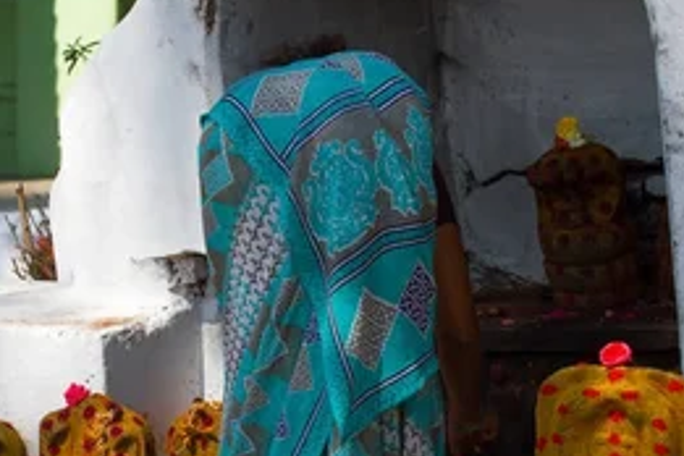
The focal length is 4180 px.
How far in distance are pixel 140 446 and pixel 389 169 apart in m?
1.17

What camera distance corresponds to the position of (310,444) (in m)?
8.23

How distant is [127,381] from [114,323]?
15 cm

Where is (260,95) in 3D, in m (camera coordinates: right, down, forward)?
(-0.16, -0.26, 8.28)

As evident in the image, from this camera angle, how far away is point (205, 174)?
840 centimetres

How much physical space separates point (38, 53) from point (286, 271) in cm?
2044

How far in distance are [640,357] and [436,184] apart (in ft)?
5.22

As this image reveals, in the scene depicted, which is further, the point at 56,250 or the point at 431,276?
the point at 56,250

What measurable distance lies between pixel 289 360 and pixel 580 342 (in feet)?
5.59

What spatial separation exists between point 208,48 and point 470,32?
206cm

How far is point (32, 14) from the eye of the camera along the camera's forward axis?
28.5 m

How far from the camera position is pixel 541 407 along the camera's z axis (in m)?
7.87

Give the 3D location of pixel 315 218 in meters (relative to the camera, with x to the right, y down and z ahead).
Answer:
(-0.05, -0.02, 8.17)

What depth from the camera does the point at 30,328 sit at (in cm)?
982

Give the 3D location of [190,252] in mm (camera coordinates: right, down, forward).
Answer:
(-370, 60, 10151)

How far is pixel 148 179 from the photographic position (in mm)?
10217

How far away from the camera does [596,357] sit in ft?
32.6

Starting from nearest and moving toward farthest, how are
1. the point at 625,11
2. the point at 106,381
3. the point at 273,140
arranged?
1. the point at 273,140
2. the point at 106,381
3. the point at 625,11

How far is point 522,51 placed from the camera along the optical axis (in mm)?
11975

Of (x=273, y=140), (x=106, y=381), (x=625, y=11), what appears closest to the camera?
(x=273, y=140)

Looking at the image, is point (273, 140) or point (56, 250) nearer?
point (273, 140)

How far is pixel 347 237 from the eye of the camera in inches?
319
